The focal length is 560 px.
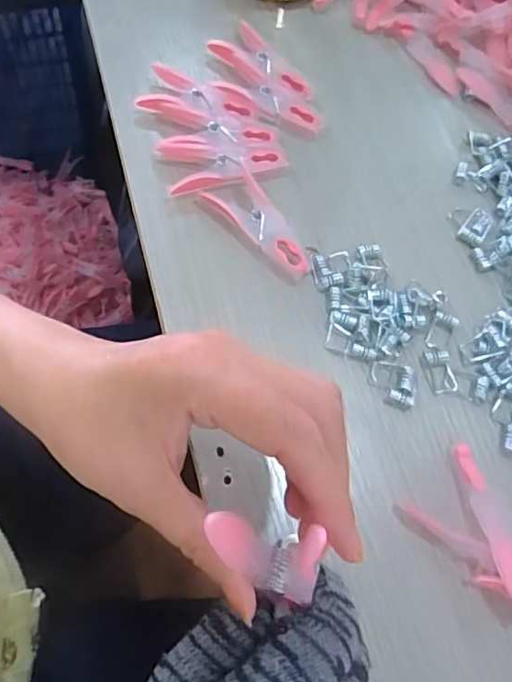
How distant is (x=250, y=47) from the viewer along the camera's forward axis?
1.243 ft

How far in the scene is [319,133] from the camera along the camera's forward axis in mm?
370

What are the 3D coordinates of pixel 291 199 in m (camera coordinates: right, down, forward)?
(0.021, -0.089, 0.348)

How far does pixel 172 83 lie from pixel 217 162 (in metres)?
0.070

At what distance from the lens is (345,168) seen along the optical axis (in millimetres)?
365

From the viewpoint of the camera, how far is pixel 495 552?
277mm

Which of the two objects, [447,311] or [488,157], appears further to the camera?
[488,157]

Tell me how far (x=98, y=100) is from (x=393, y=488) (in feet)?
3.360

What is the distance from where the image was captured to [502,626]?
0.902 feet

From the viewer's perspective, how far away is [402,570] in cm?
28.5

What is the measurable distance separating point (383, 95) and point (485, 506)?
0.893 feet

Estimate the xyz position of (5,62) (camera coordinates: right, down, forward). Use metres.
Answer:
(-0.459, -0.511, 0.965)

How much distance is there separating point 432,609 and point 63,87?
42.35 inches

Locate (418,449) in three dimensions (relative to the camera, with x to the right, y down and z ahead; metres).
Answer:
(0.084, 0.056, 0.303)

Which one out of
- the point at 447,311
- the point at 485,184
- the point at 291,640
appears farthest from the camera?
the point at 485,184

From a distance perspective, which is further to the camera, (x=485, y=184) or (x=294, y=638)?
(x=485, y=184)

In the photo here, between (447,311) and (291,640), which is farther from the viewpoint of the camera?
(447,311)

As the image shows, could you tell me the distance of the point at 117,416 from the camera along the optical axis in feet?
0.643

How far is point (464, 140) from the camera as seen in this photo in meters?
0.384

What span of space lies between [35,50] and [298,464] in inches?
41.18

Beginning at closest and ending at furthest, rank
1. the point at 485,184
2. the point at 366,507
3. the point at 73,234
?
the point at 366,507 < the point at 485,184 < the point at 73,234

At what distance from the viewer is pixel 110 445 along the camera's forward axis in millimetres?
200

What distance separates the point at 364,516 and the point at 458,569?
4.8 centimetres
